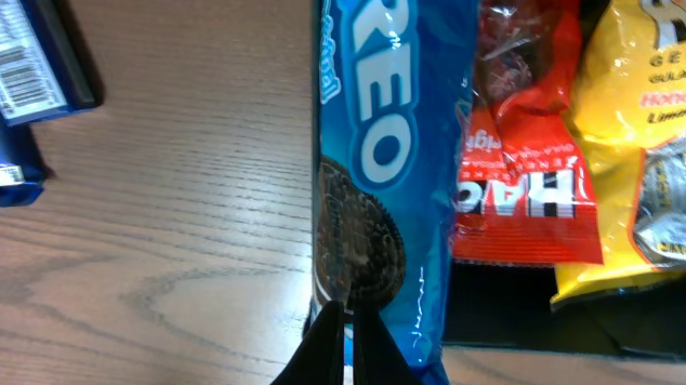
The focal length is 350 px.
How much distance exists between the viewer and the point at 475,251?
0.483ft

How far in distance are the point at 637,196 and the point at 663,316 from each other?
0.162 ft

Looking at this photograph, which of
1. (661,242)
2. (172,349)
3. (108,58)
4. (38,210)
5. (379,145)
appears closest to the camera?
(379,145)

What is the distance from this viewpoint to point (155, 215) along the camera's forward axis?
21.3cm

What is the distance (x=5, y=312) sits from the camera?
0.248 metres

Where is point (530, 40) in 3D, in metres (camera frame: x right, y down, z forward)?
(0.070, -0.057, 0.130)

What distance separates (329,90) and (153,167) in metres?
0.151

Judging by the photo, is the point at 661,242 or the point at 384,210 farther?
the point at 661,242

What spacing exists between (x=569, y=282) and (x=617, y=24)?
9.7cm

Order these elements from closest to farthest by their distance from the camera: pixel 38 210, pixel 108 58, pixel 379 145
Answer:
1. pixel 379 145
2. pixel 108 58
3. pixel 38 210

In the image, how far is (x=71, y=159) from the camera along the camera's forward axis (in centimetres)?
20.5

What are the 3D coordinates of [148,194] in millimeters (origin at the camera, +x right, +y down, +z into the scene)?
(-116, 1, 209)

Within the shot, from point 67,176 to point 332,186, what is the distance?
19.5 cm

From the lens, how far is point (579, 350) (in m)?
0.131

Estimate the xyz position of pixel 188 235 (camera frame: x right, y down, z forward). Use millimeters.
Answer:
(-95, 26, 215)

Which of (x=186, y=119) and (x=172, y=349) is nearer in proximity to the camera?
(x=186, y=119)

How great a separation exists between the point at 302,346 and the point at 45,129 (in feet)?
0.722

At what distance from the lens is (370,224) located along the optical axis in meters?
0.096

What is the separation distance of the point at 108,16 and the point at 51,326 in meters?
0.217

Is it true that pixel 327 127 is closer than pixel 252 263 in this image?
Yes

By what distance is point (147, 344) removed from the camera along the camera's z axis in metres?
0.248

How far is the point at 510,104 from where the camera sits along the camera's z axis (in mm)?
136

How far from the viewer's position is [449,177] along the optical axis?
9.8cm
